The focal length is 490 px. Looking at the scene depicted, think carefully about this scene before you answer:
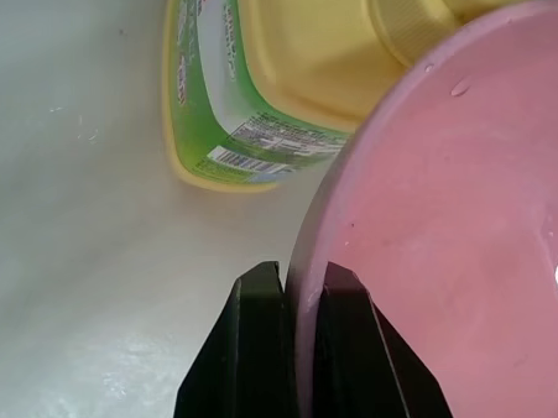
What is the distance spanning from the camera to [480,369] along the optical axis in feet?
0.463

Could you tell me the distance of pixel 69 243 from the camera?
0.643 feet

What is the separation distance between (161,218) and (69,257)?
40mm

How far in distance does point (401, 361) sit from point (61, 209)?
0.546ft

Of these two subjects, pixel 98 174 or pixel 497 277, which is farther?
pixel 98 174

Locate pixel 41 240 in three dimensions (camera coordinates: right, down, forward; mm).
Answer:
(-95, 13, 192)

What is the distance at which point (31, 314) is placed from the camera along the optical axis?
189mm

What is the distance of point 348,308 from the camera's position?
71 millimetres

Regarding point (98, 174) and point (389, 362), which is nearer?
point (389, 362)

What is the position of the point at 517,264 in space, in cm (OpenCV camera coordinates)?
(6.9, 1.6, 14.0)

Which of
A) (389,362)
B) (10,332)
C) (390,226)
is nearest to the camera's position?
(389,362)

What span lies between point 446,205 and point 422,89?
0.056 meters

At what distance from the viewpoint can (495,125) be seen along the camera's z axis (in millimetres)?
124

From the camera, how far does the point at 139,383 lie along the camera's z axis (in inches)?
8.02

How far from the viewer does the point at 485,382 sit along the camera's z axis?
142 mm

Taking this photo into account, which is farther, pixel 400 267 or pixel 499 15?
pixel 400 267

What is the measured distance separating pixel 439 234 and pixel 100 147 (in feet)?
0.460

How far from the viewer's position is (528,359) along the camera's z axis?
14.3 cm

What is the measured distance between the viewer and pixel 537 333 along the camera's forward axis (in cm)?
14.4

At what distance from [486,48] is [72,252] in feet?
0.556

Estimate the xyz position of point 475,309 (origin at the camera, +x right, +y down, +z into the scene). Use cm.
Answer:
(5.6, 2.9, 13.9)

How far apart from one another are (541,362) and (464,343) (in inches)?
1.00

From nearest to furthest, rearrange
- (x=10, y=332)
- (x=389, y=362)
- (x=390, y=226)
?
(x=389, y=362) → (x=390, y=226) → (x=10, y=332)
